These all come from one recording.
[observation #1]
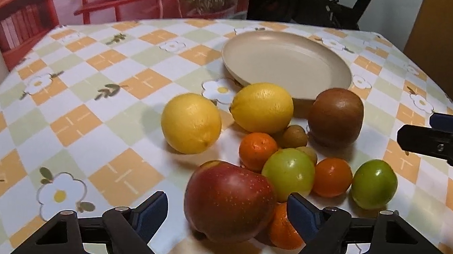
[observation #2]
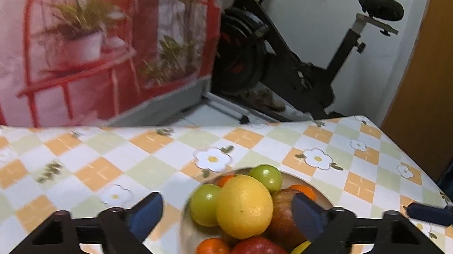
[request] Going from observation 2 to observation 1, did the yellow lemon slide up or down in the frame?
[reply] Up
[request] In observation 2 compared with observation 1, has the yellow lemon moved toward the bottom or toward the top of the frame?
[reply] Toward the bottom
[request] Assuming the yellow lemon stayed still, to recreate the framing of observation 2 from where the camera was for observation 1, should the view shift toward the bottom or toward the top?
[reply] Toward the top
